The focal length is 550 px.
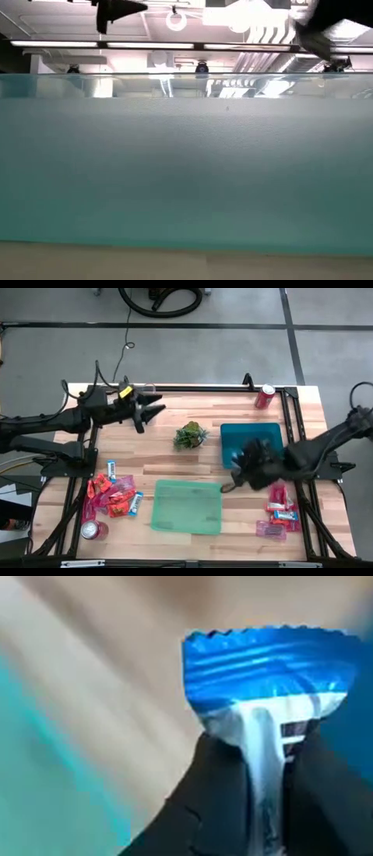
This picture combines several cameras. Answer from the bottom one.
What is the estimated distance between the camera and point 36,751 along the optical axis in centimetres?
34.3

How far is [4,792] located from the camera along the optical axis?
0.340 metres

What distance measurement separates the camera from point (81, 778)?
332mm

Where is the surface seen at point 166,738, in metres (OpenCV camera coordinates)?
(-0.011, 0.012, 0.327)

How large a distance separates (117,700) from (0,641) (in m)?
0.096

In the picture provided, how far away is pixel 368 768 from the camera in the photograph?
294 millimetres

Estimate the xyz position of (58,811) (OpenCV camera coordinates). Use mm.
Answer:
(-73, 54, 330)

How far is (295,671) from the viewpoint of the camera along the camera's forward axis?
0.101 meters

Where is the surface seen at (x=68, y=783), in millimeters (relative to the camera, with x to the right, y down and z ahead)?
(-68, 39, 333)

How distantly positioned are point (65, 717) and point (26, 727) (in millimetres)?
26

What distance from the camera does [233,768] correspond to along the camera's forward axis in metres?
0.087

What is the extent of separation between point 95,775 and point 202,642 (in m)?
0.238

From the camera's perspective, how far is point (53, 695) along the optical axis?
35.2 centimetres

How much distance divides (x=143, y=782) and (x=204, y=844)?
0.855 feet

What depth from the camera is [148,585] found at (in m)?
0.358

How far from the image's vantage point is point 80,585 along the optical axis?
370 millimetres
